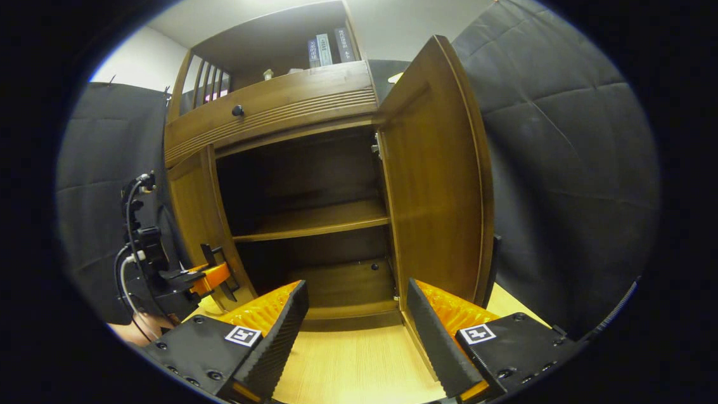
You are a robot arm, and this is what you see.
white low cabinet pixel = white low cabinet not found
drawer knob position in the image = column 237, row 110
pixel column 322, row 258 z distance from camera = 863 mm
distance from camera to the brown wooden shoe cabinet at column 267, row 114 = 332 mm
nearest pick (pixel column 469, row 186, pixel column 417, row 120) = pixel column 469, row 186
